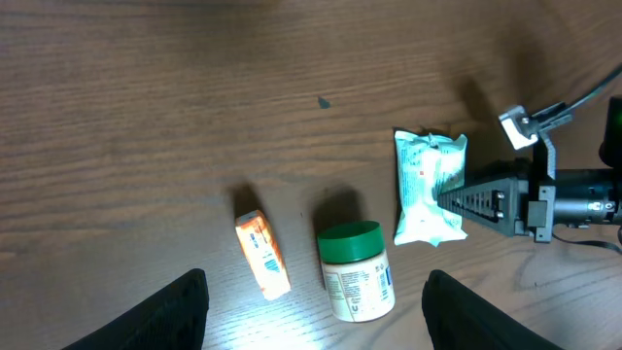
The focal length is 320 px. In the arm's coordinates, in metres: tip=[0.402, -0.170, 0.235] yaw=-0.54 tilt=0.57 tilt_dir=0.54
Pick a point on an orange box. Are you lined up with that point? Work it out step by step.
Orange box: pixel (259, 248)
Where the gripper would land: (248, 220)
Offset right in the image ≈ 0.010 m
Offset up in the image ≈ -0.024 m
Image right, in the arm's axes = (cos(yaw), sin(yaw)) = (cos(-0.54), sin(-0.54)) = (0.858, -0.514)
Image up, in the arm's axes = (-sin(yaw), cos(yaw)) = (0.514, 0.858)
Move = offset right × image right + offset up × image up = 0.010 × (0.858, -0.514) + (-0.024) × (0.514, 0.858) = (-0.004, -0.026) m
Target = tip + move = (0.402, -0.170) + (-0.004, -0.026) = (0.398, -0.196) m
Distance to move = √((-0.004)² + (-0.026)²) = 0.026 m
Lined up (within 0.02 m)? 0.026 ≥ 0.02, so no
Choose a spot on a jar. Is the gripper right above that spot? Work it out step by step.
Jar: pixel (351, 243)
Where the gripper would land: (248, 220)
Offset right in the image ≈ 0.092 m
Offset up in the image ≈ -0.022 m
Image right, in the arm's axes = (cos(yaw), sin(yaw)) = (cos(-0.54), sin(-0.54)) = (0.858, -0.514)
Image up, in the arm's axes = (-sin(yaw), cos(yaw)) = (0.514, 0.858)
Move = offset right × image right + offset up × image up = 0.092 × (0.858, -0.514) + (-0.022) × (0.514, 0.858) = (0.068, -0.066) m
Target = tip + move = (0.402, -0.170) + (0.068, -0.066) = (0.470, -0.236) m
Distance to move = √(0.068² + (-0.066)²) = 0.095 m
Lined up (within 0.02 m)? 0.095 ≥ 0.02, so no
